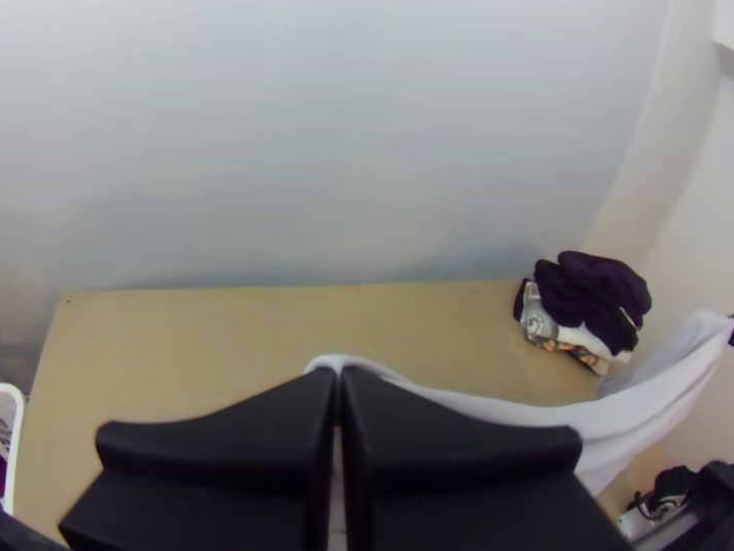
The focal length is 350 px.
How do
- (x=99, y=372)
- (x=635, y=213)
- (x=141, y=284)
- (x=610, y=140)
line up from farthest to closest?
1. (x=635, y=213)
2. (x=610, y=140)
3. (x=141, y=284)
4. (x=99, y=372)

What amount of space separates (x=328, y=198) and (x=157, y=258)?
0.336 meters

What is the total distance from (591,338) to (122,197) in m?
0.967

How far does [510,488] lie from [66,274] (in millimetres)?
731

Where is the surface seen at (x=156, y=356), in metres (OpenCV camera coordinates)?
(-0.326, 0.127, 0.468)

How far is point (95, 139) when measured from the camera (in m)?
0.389

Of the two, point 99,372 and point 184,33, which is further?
point 99,372

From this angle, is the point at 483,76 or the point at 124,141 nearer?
the point at 124,141

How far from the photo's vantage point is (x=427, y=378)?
582 millimetres

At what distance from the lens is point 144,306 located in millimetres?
535

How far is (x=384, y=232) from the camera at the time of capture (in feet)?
2.394

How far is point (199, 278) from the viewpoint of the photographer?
2.022 feet

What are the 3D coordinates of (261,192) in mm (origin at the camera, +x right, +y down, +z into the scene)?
(-179, -143, 572)

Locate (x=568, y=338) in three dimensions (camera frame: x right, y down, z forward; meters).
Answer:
(0.444, 0.133, 0.673)

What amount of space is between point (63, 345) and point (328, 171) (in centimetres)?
55.7

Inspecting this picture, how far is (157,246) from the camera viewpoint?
21.44 inches

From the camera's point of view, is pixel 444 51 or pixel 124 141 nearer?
pixel 124 141

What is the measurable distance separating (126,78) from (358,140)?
1.306 feet

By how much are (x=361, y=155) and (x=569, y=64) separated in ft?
1.863

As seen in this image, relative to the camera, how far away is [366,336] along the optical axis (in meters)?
0.626

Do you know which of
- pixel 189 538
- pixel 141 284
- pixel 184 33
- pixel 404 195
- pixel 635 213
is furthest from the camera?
pixel 635 213

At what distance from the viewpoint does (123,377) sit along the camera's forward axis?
0.420 metres

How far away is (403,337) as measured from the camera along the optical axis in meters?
0.647
